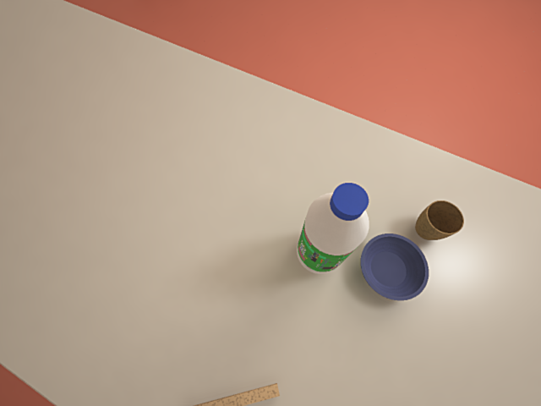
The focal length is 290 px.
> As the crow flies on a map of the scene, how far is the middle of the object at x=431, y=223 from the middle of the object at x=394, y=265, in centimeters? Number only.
8.6
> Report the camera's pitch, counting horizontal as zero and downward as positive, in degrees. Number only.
66
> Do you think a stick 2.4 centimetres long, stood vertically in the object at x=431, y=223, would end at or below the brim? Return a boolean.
true
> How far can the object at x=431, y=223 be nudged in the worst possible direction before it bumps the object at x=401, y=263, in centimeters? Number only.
2.2
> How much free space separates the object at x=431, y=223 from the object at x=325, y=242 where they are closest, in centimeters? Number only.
10.2
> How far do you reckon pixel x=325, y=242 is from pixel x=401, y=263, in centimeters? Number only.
16.9
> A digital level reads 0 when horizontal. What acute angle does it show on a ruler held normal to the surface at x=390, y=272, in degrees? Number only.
90
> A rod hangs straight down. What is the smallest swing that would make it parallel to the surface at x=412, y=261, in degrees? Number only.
43
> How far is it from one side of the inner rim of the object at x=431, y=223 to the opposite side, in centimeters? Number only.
4.3
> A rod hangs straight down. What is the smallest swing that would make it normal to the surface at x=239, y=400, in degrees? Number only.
0
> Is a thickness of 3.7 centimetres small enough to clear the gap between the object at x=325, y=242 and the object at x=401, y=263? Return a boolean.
false
